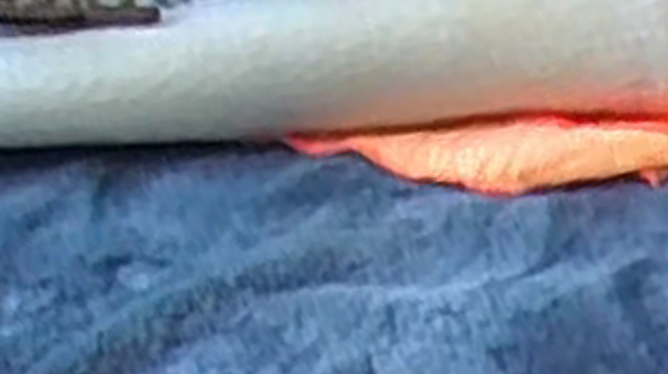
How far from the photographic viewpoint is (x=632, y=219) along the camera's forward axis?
19.05 inches

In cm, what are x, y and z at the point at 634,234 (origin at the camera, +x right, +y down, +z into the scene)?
(9.0, 1.4, 47.6)

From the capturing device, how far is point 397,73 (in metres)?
0.518

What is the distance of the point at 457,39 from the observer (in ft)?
1.691

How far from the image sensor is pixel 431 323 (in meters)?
0.437

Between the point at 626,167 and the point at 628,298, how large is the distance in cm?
6.9

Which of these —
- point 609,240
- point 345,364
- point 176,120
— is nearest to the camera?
point 345,364

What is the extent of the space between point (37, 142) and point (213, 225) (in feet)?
0.239

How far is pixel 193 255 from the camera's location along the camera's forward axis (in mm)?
476

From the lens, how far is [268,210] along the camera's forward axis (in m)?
0.497

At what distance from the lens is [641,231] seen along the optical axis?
0.477 metres

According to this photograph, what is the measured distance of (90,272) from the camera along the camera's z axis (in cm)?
47.1

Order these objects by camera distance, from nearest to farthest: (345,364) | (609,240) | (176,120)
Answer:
(345,364)
(609,240)
(176,120)

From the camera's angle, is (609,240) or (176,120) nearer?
(609,240)

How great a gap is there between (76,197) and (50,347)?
80mm

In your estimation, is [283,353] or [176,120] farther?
[176,120]

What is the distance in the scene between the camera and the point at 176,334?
44.2cm

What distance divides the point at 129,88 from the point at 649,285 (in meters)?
0.176

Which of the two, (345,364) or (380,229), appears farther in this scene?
(380,229)

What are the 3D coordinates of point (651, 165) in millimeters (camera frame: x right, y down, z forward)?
(100, -7, 503)

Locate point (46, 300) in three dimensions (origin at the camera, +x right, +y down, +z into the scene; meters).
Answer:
(-0.083, 0.033, 0.460)

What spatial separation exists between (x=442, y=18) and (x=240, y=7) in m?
0.066

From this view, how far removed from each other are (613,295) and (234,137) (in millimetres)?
149
